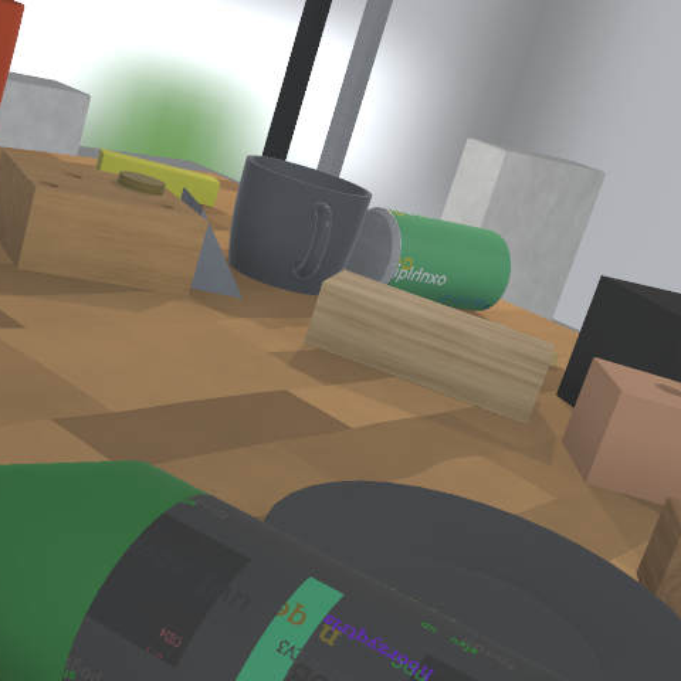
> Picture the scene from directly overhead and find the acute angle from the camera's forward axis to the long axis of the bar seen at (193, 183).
67°
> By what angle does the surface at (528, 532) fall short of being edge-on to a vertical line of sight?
70°
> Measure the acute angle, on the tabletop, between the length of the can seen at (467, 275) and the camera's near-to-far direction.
52°
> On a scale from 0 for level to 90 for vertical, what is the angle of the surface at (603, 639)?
27°
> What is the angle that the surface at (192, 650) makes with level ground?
60°
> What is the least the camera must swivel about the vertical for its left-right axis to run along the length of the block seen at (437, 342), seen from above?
14°
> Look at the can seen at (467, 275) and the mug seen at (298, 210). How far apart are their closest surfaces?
0.5 inches
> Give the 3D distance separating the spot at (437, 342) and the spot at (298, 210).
6.5 inches
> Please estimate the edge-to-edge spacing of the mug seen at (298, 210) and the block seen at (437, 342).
1.4 inches
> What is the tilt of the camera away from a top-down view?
75°
